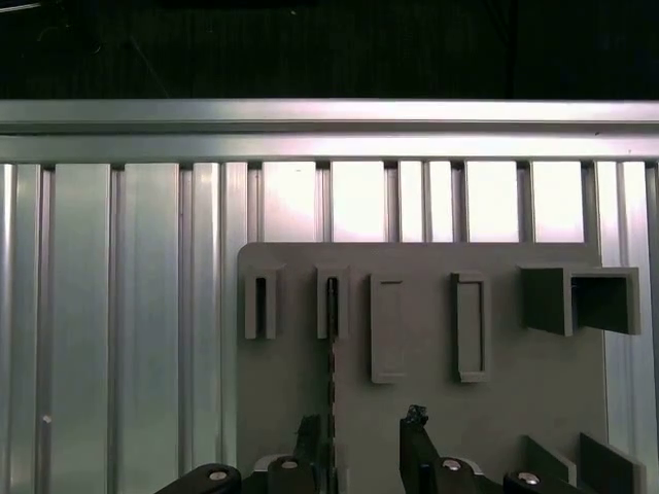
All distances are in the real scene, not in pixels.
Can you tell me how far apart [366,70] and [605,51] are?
66.3 cm

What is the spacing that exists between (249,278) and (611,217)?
0.707ft

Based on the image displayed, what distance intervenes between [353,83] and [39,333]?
987mm

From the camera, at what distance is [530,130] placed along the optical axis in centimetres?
24.3

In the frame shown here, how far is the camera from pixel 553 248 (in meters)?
0.235

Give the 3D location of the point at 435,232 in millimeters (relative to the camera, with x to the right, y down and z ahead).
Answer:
(61, -11, 237)

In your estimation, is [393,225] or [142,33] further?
[142,33]

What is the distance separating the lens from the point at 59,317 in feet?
0.746

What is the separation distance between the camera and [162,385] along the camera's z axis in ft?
0.749

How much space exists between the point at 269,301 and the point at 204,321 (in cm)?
5.1

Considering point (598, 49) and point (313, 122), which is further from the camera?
point (598, 49)

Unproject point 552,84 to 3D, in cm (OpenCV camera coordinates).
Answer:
(59.8, -44.7, 108.1)

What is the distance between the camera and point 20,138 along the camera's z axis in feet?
0.757

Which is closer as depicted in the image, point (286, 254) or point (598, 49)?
point (286, 254)

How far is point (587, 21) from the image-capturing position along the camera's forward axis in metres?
1.100

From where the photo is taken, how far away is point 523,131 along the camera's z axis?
243 millimetres

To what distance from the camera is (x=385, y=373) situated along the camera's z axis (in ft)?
0.709

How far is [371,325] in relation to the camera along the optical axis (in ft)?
0.717

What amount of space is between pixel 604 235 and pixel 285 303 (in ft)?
0.636

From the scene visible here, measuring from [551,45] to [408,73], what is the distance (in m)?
0.404

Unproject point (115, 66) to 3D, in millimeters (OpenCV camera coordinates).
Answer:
(-553, -479, 1043)
